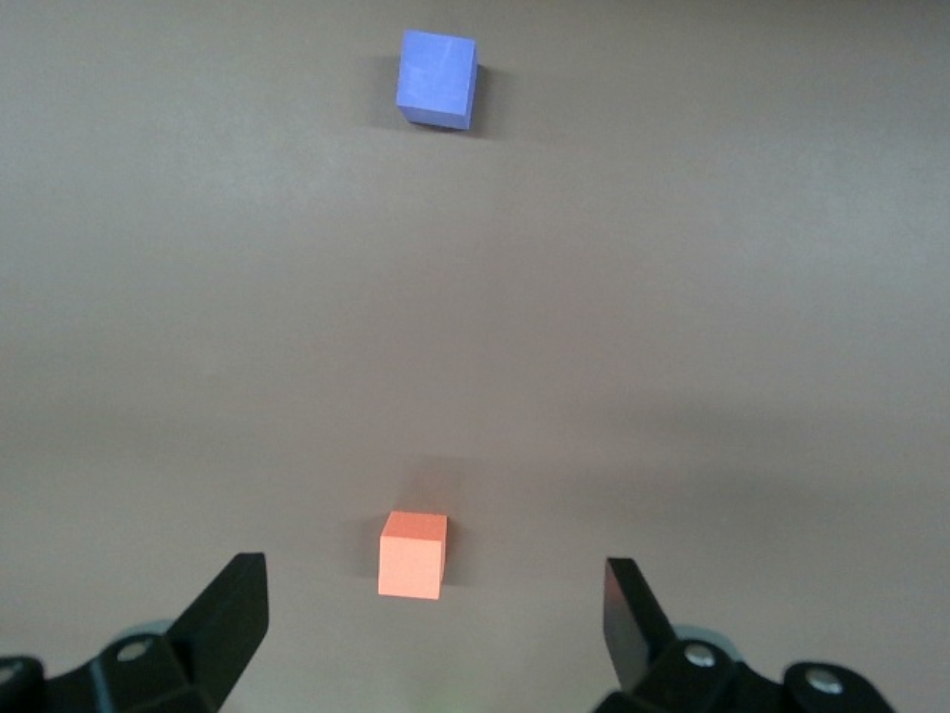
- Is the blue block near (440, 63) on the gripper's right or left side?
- Left.
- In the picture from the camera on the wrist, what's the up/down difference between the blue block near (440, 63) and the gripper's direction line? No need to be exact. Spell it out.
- Up twenty-seven centimetres.
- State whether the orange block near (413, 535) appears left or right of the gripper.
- Left.
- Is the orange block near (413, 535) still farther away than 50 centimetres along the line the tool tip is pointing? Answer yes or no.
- No.
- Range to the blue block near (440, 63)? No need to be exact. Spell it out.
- Forty-eight centimetres.
